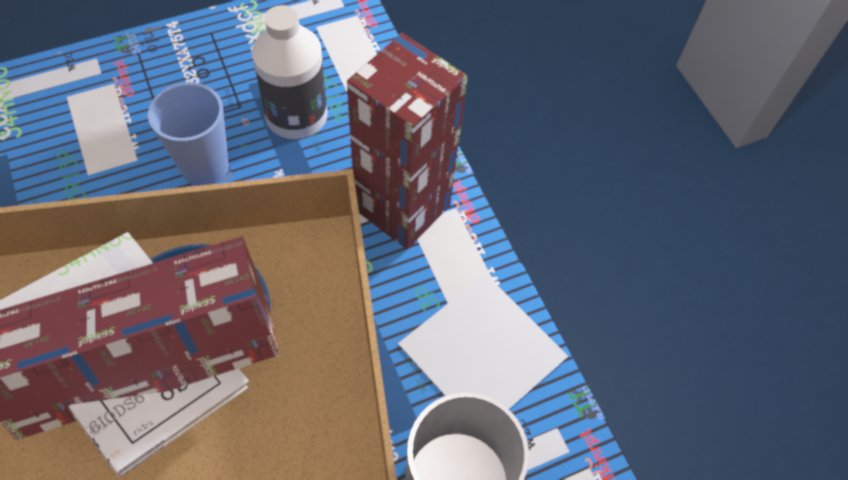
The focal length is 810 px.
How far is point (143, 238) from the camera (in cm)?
77.4
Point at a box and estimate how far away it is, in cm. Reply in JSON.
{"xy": [404, 137], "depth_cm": 63.3}
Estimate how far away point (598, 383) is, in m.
1.705
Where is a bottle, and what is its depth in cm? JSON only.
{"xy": [290, 75], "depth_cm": 75.8}
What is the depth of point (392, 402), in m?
0.711
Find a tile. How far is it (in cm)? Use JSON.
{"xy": [483, 346], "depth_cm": 73.7}
